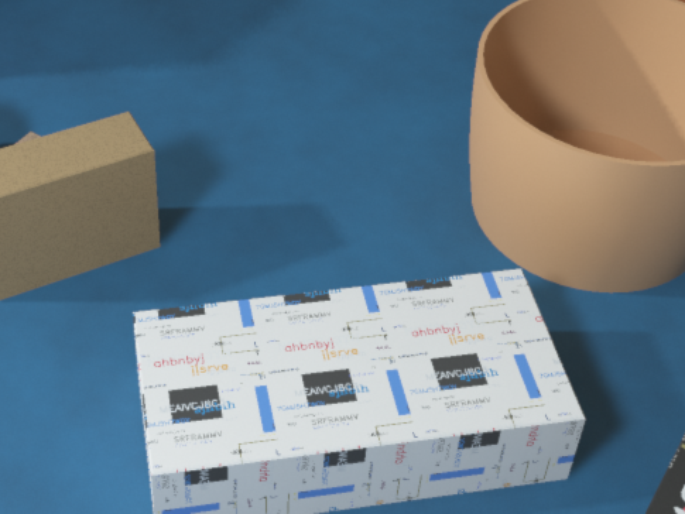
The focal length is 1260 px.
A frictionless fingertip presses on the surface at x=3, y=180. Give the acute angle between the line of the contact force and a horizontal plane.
90°

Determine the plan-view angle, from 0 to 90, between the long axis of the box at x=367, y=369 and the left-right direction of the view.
12°

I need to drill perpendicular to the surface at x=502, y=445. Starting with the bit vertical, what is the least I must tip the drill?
90°

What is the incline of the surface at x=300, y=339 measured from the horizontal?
0°

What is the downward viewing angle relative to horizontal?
46°

